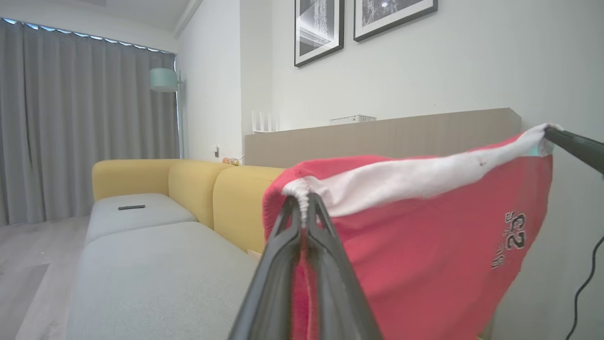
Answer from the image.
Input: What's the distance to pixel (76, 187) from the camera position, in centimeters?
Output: 259.5
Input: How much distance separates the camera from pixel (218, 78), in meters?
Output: 2.021
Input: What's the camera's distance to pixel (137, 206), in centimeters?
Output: 154.6
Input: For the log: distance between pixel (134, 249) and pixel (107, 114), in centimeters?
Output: 272.2
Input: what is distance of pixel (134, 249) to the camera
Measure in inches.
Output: 35.3
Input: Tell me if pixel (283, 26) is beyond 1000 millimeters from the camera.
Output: yes
